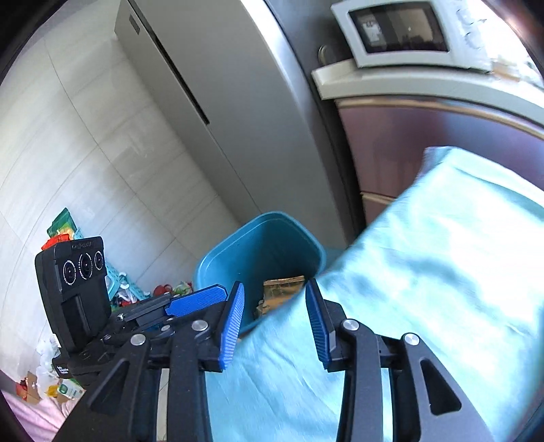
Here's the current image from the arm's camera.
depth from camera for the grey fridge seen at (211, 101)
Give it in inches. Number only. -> 24.6
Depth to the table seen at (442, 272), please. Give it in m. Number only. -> 0.129
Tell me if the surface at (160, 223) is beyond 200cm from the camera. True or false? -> False.
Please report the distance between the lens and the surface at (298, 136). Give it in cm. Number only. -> 52.3
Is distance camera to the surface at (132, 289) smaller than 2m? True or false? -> True.
